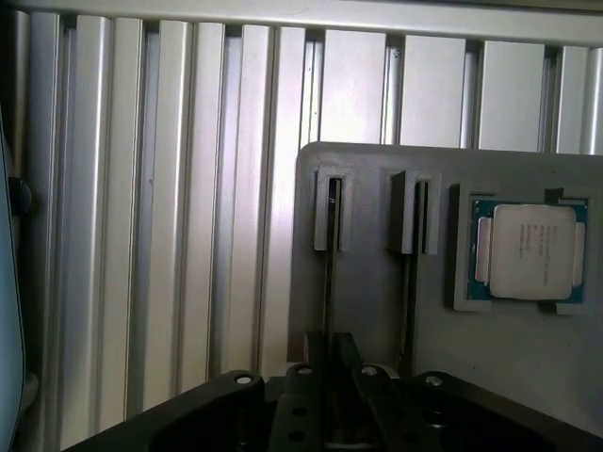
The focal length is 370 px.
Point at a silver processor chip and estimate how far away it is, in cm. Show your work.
Pixel: (532, 250)
Edge pixels: (529, 300), (535, 205)
Apparent size = √((535 − 529)² + (300 − 205)²) = 95 px
Physical size ≈ 4.2 cm
Depth = focal length × physical size / apparent size = 370 × 4.2 / 95 = 16.4 cm
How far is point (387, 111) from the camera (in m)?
0.184
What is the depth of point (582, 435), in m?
0.075
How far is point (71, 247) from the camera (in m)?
0.182
